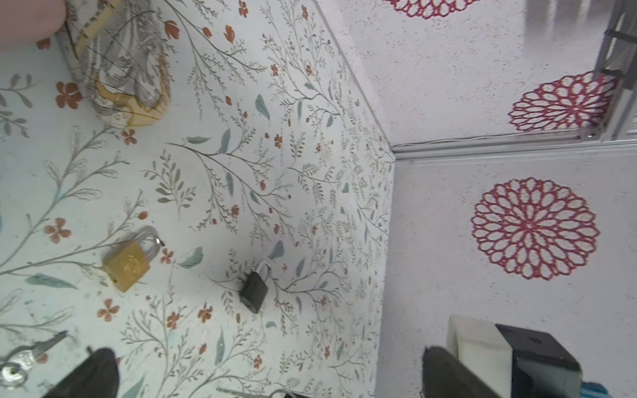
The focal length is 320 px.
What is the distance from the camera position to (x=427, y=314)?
2.542ft

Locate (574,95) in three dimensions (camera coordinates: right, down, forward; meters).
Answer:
(0.470, -0.183, 0.666)

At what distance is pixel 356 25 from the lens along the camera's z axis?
0.576m

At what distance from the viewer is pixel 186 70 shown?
263 mm

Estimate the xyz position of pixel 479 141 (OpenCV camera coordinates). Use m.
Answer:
(0.378, -0.132, 0.829)

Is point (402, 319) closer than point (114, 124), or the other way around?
point (114, 124)

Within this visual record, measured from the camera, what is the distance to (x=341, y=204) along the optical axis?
0.559 meters

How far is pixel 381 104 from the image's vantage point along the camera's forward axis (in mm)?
767

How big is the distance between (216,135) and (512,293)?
69.0cm

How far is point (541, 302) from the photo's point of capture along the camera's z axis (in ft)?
2.307

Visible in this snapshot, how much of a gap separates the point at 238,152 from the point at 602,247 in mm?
726

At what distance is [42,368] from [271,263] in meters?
0.232

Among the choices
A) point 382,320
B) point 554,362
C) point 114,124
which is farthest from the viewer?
point 382,320

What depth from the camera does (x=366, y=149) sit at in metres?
0.672

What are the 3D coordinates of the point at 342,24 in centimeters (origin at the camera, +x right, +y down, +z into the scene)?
(3.8, -29.5, 57.1)

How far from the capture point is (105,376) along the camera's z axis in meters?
0.085

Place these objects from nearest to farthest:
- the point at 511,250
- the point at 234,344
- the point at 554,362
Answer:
the point at 554,362, the point at 234,344, the point at 511,250

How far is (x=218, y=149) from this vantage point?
0.298 m

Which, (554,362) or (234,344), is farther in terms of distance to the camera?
(234,344)

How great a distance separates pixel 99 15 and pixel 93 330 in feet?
0.609

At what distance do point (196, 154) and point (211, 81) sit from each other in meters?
0.070

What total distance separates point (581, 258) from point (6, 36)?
87.9 centimetres

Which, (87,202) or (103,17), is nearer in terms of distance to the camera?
(103,17)
